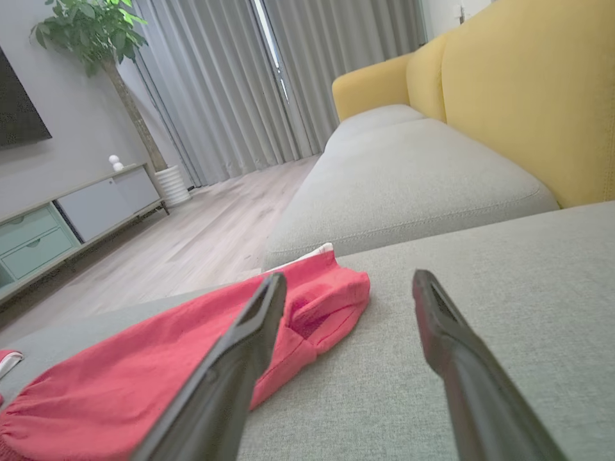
1. What's the distance from my viewpoint to the point at (551, 167)?
[1] 53 cm [2] 30 cm [3] 17 cm
[1] 53 cm
2. Compute the depth of the folded garment at (146, 377) in camera coordinates.
[1] 66 cm [2] 41 cm [3] 25 cm [4] 16 cm
[3] 25 cm
3. Which is further off, the point at (526, 184) or the point at (519, 113)?
[1] the point at (526, 184) [2] the point at (519, 113)
[2] the point at (519, 113)
4. As seen in the photo, which lies farther from the camera: the point at (395, 415) or the point at (93, 182)?
[1] the point at (395, 415) [2] the point at (93, 182)
[2] the point at (93, 182)
5. Does the gap between the lens and the point at (27, 169) exceed 500 cm?
[1] Yes [2] No
[2] No
6. distance from camera to the point at (93, 225)?
[1] 232 cm [2] 464 cm [3] 328 cm [4] 657 cm
[1] 232 cm
